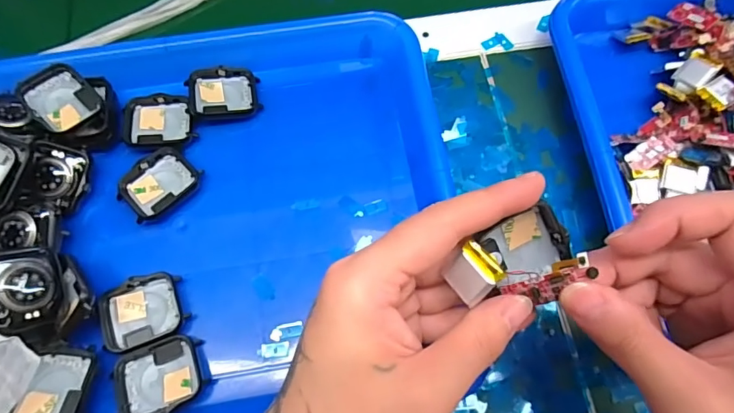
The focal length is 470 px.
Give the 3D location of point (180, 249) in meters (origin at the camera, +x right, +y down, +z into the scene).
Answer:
(-0.114, 0.026, 0.288)

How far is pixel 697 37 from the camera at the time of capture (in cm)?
31.5

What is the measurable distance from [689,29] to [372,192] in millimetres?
241

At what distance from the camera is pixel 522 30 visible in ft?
1.162

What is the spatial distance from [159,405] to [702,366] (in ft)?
0.829

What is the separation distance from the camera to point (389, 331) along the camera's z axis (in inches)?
6.79

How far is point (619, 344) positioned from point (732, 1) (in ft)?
0.949

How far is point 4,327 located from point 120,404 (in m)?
0.069

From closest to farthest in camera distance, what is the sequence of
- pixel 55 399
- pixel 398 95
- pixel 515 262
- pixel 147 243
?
pixel 515 262 → pixel 55 399 → pixel 147 243 → pixel 398 95

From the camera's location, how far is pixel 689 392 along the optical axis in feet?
0.544

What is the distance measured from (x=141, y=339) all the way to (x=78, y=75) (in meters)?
0.174

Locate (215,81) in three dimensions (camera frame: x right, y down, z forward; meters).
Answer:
(-0.104, -0.086, 0.326)

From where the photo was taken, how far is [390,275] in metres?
0.171

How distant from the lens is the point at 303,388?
17.1 centimetres

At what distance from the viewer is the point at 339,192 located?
0.304 meters

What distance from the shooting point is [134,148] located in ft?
1.010

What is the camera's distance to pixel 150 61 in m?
0.319

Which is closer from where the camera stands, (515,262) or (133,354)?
(515,262)

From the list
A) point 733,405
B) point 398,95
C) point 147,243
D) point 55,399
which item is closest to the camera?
point 733,405

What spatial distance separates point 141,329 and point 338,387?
6.26 inches

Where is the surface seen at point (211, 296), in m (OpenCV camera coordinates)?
(-0.093, 0.053, 0.282)

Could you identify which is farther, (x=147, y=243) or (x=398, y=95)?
(x=398, y=95)

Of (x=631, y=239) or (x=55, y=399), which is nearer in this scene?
(x=631, y=239)
